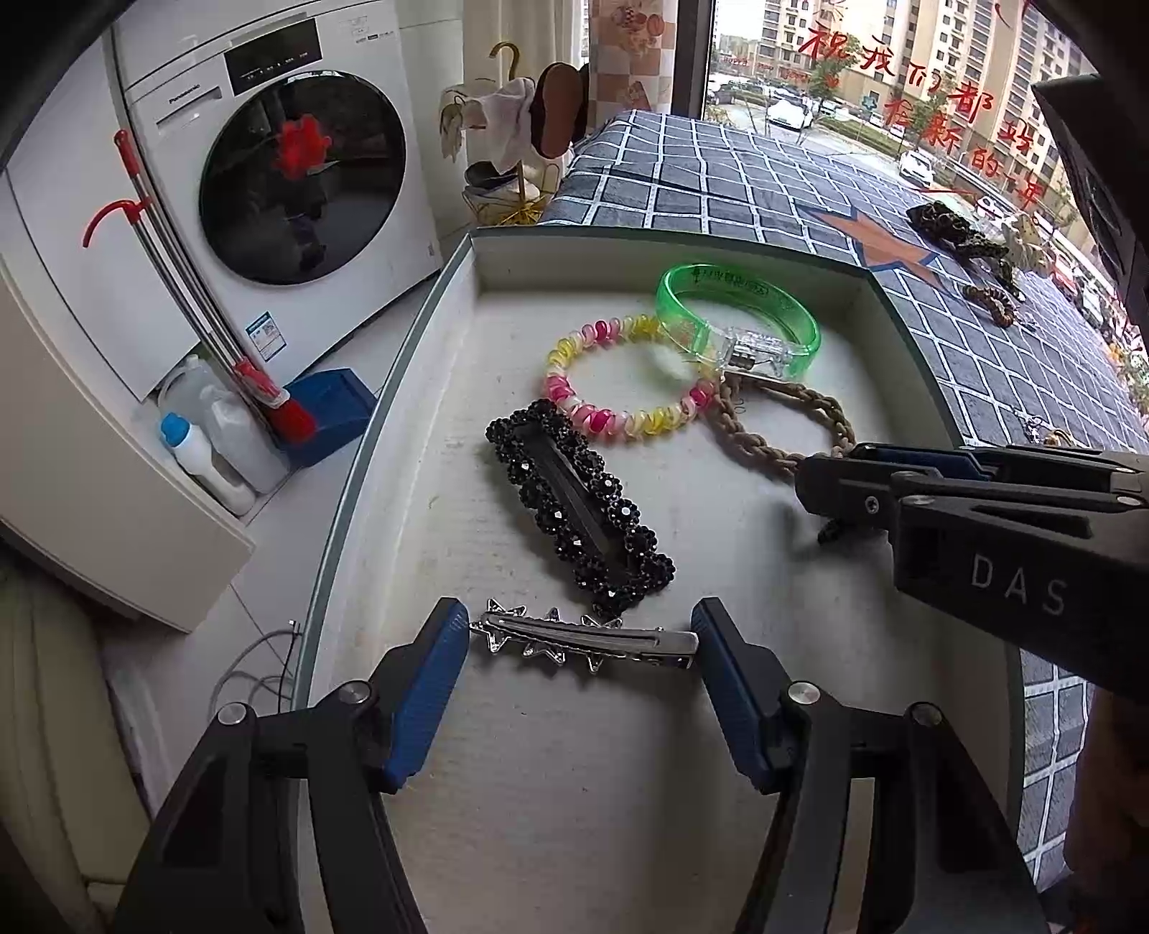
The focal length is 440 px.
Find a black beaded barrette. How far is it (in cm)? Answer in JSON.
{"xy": [576, 501], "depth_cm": 13.8}
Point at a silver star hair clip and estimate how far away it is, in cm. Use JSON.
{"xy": [552, 636], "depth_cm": 12.0}
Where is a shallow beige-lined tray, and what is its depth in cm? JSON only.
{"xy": [568, 799], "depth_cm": 10.1}
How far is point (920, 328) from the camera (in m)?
0.210
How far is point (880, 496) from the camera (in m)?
0.110
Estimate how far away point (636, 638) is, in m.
0.117
